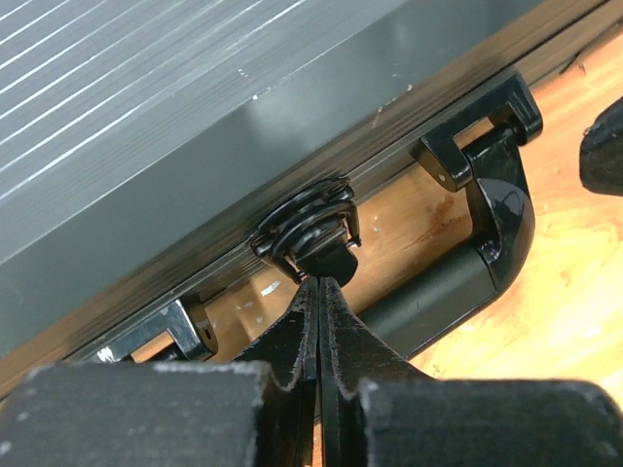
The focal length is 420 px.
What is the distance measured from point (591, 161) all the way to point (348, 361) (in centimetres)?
5.7

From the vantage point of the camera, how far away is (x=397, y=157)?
0.131 meters

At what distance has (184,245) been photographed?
8.6 cm

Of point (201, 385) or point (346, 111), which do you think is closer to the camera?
point (201, 385)

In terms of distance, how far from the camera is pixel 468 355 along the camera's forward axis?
158 mm

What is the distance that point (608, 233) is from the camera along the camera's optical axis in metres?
0.162

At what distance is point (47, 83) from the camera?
0.151 meters

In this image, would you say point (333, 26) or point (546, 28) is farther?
point (546, 28)

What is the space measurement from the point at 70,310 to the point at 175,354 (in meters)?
0.046

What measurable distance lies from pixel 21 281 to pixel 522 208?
0.451 ft

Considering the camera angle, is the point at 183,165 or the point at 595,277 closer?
the point at 183,165

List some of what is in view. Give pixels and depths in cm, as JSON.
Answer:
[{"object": "little latch", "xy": [309, 223], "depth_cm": 11.1}, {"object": "handle", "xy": [448, 282], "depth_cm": 14.3}]

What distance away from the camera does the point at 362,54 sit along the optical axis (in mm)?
79

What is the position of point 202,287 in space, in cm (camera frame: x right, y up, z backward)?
(-3.3, -1.6, -12.7)

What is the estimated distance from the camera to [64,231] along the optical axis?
0.076m

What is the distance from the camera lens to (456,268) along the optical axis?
14.3 centimetres

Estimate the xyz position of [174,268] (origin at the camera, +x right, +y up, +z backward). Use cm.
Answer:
(-3.1, -0.8, -9.6)

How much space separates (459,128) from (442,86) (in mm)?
33
